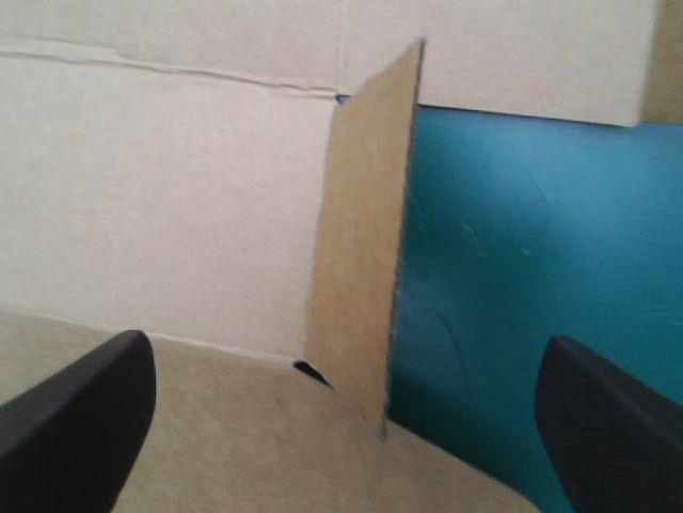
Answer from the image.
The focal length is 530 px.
Query: Gripper needs to face the brown box seen at <161, 182>. What's the shift across and up/down?
[A] right by 7.3 cm, up by 1.7 cm
[B] left by 7.3 cm, up by 1.7 cm
Result: B
Query: Ignoring left-right and up-down, how far ahead of the fingers along the tool axis is the brown box seen at <161, 182>?
[A] 37.0 cm
[B] 10.3 cm
[C] 19.5 cm
[D] 70.3 cm
Result: B
